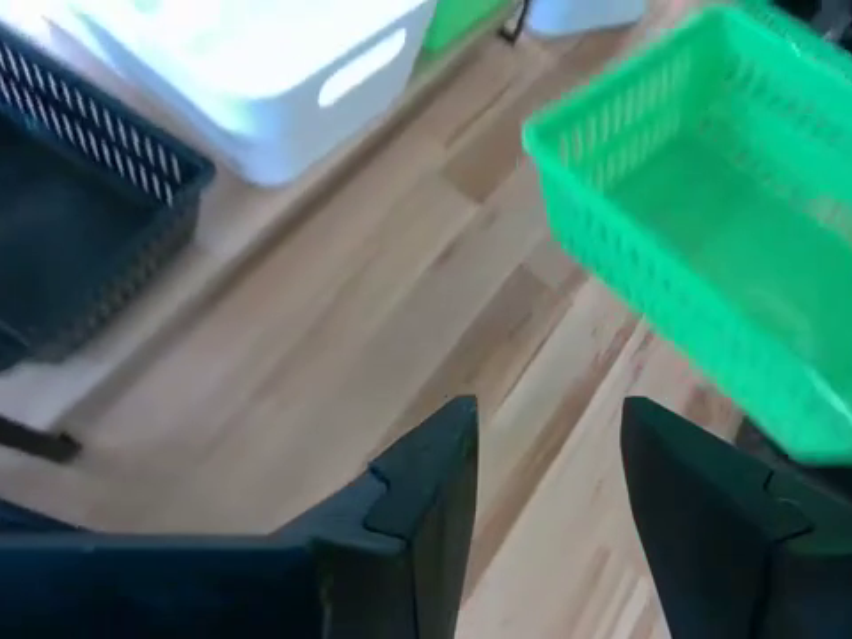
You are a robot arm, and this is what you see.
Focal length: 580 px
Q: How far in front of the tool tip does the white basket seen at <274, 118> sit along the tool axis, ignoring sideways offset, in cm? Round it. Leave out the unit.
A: 17
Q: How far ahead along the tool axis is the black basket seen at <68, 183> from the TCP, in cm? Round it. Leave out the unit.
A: 20
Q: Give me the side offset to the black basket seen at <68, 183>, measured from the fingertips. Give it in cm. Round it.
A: left 23
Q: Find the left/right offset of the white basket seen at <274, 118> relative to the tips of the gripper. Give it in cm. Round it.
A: left 11
